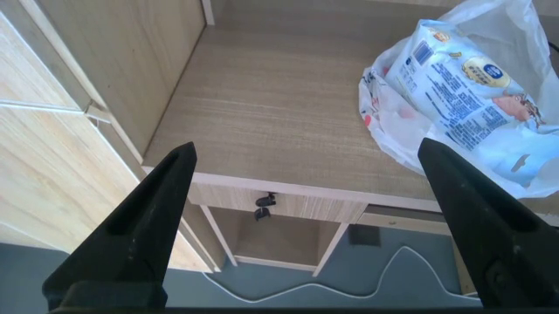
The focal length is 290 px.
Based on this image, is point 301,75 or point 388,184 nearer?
point 388,184

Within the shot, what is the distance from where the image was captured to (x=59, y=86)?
0.829ft

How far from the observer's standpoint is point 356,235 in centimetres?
107.3

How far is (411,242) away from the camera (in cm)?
107.5

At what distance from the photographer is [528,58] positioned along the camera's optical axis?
38.7 cm

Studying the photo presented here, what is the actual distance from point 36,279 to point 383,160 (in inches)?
45.11

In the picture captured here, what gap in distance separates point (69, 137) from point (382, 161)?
0.386m

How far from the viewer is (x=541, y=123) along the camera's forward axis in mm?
316

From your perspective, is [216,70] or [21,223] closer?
[216,70]

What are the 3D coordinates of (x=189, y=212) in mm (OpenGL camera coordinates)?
(-185, -89, -577)

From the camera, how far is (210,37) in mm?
517

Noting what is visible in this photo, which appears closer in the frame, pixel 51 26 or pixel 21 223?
pixel 51 26

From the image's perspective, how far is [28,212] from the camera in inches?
21.99

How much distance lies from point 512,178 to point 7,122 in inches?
22.94

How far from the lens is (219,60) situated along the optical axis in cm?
48.5

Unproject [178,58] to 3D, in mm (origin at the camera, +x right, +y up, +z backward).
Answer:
(-164, 173, -448)

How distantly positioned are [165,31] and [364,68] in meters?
0.320

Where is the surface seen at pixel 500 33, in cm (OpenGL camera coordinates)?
(32.8, 20.4, -42.7)

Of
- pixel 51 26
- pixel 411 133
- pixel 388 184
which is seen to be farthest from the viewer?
pixel 388 184

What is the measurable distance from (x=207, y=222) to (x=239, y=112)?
14.69 inches

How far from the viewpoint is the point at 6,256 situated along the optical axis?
37.72 inches

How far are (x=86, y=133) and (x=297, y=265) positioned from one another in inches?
28.43

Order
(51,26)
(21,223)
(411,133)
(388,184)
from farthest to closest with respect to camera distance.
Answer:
(21,223), (388,184), (411,133), (51,26)
